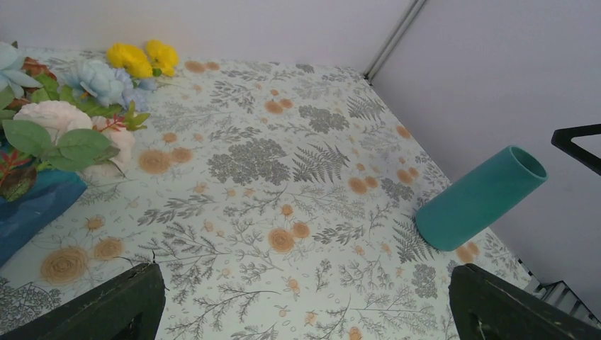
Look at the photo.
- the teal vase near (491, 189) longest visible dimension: 22.2 centimetres
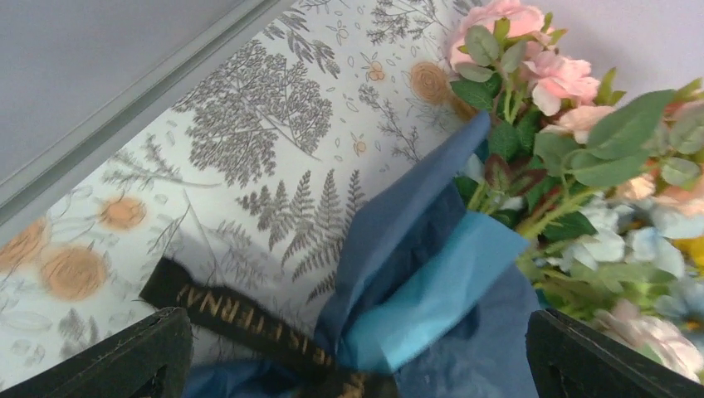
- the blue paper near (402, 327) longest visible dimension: 10.4 centimetres
